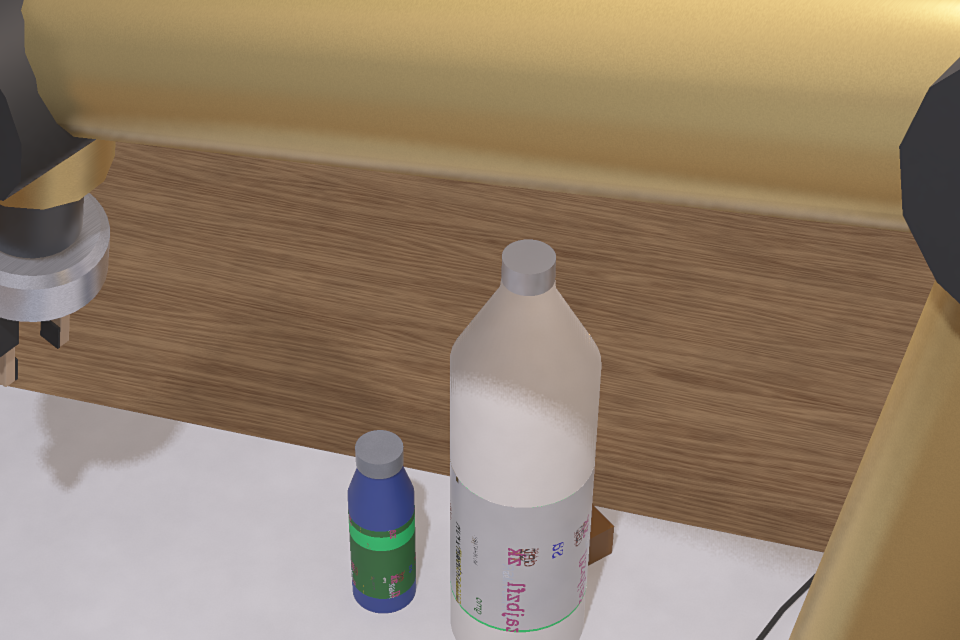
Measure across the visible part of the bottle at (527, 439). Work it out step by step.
Real size ≈ 8.5 cm
Edge pixels: (450, 439), (595, 439)
Size in the image = 595 - 450 = 145 px
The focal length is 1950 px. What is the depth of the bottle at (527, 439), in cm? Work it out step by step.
Depth = focal length · real size / size in the image = 1950 · 8.5 / 145 = 114.3 cm
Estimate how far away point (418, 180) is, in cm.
299.7
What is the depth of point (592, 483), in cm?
118.4
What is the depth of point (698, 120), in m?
0.629
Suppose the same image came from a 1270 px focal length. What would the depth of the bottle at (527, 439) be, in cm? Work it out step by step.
Depth = focal length · real size / size in the image = 1270 · 8.5 / 145 = 74.4 cm
